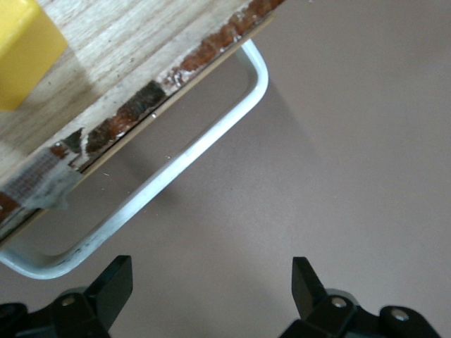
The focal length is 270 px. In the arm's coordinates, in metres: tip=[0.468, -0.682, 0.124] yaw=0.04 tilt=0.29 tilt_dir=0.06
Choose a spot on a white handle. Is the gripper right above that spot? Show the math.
White handle: pixel (140, 194)
Where the gripper would land: (183, 222)
Gap right in the image ≈ -0.037 m
Gap up in the image ≈ 0.053 m
Image right, in the arm's axes = (cos(yaw), sin(yaw)) = (cos(0.04), sin(0.04)) = (0.999, 0.040)
Image up, in the arm's axes = (-sin(yaw), cos(yaw)) = (-0.040, 0.999)
Move = gap right × image right + gap up × image up = -0.037 × (0.999, 0.040) + 0.053 × (-0.040, 0.999) = (-0.039, 0.051) m
Goal = tip + move = (0.468, -0.682) + (-0.039, 0.051) = (0.429, -0.631) m
Length of the move = √((-0.039)² + 0.051²) = 0.064 m
Lined up (within 0.02 m)? 0.064 ≥ 0.02, so no
